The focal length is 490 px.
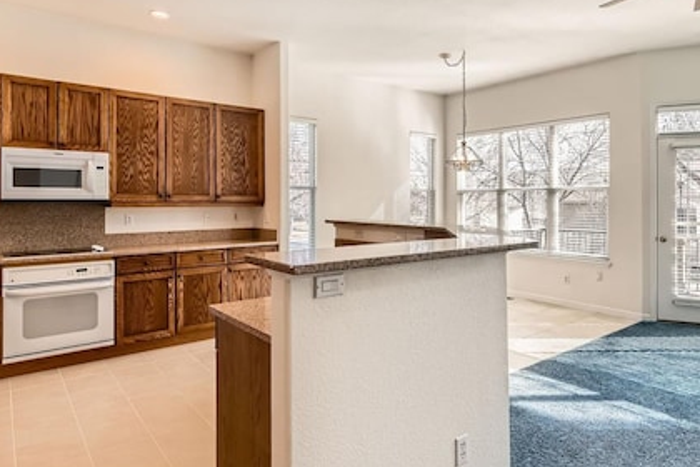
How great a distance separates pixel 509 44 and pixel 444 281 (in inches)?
158

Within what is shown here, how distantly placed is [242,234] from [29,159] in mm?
2158

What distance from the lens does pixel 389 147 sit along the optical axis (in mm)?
6874

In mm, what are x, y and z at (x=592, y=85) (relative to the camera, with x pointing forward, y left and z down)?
(5804, -2928, -1791)

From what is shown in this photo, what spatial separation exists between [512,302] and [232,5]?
15.9 ft

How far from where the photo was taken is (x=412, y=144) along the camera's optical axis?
23.9ft

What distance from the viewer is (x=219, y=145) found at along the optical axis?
15.9 ft

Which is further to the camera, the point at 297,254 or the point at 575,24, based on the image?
the point at 575,24

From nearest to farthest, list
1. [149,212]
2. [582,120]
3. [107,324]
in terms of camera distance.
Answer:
1. [107,324]
2. [149,212]
3. [582,120]

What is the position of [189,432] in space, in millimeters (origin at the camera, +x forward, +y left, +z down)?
(2908, 936, 1149)

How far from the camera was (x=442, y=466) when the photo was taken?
198cm

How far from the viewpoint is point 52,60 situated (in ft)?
13.6

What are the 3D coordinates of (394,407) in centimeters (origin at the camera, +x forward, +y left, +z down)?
(181, -16, 62)

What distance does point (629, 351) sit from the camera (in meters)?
4.46

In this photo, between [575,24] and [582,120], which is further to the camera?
[582,120]

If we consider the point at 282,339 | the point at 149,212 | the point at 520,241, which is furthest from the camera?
the point at 149,212

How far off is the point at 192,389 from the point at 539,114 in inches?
209

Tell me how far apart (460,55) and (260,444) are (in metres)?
4.89

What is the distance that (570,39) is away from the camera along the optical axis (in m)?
4.89

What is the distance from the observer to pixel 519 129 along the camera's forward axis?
665cm

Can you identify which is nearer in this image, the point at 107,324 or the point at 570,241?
the point at 107,324

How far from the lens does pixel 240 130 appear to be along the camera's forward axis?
16.5 ft

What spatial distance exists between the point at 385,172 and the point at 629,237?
308 centimetres
